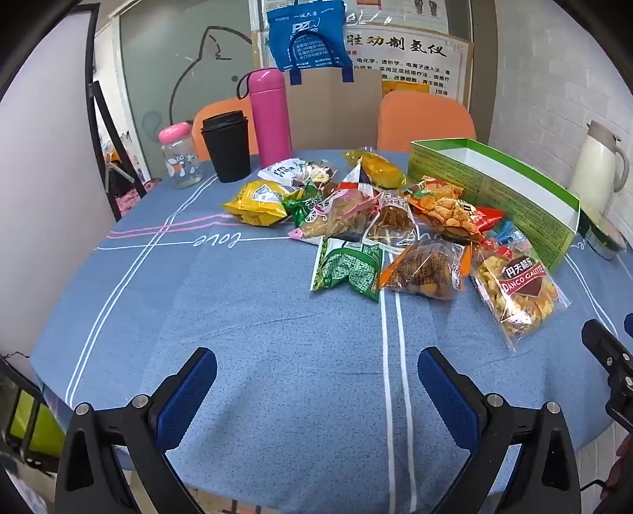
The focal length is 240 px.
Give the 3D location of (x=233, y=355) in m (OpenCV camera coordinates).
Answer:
(-0.061, 0.057, 0.165)

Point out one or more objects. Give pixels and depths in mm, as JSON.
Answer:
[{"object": "green packet", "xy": [348, 269], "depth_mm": 192}, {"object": "orange-edged packet", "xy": [425, 271], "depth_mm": 176}, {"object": "black cup", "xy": [225, 144], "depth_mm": 340}, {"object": "small pink-lidded bottle", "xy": [180, 157], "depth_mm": 360}, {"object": "pink flask", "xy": [271, 115], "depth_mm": 332}, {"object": "yellow packet", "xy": [259, 201], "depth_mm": 248}]

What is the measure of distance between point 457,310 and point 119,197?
187.2 cm

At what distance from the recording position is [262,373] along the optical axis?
0.155 metres

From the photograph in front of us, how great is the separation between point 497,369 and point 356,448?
12.0 centimetres

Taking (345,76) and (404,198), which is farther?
(345,76)

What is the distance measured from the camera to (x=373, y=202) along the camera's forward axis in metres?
0.229

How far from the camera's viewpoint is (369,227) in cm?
24.8

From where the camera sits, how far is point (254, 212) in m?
0.249

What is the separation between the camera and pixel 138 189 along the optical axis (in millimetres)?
501

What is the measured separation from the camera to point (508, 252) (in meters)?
0.179

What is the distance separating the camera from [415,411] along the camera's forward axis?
0.129 meters

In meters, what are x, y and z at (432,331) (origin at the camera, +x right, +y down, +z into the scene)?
(0.089, 0.041, 0.169)

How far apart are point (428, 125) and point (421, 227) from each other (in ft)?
1.924

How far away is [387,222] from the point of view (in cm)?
25.1

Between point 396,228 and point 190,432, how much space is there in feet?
0.872

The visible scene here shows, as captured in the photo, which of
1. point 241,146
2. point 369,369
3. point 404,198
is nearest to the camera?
point 369,369

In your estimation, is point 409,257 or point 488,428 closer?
point 488,428
